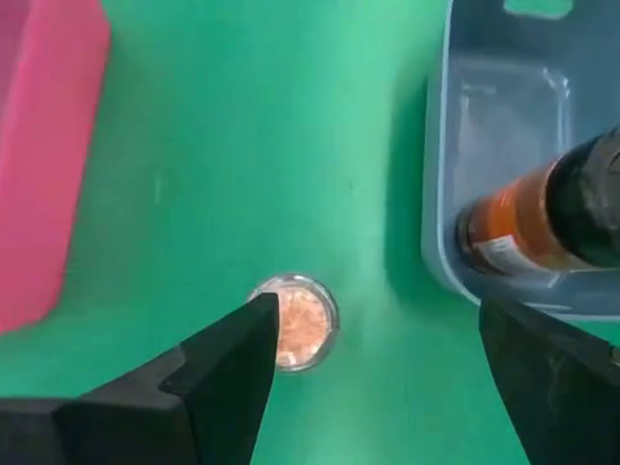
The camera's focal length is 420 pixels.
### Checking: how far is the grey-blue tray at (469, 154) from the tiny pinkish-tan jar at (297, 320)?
It's about 13.9 centimetres.

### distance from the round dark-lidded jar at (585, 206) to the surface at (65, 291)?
Estimated: 23.3 centimetres.

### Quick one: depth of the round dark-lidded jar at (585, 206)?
Approximately 12.0 centimetres.

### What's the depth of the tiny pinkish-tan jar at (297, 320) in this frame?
Depth: 15.9 centimetres.

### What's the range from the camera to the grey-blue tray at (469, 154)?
22.7 centimetres from the camera.

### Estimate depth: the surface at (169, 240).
Roughly 22.5 centimetres.

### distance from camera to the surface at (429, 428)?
It's 21.5 centimetres away.

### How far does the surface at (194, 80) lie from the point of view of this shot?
About 23.7 centimetres.

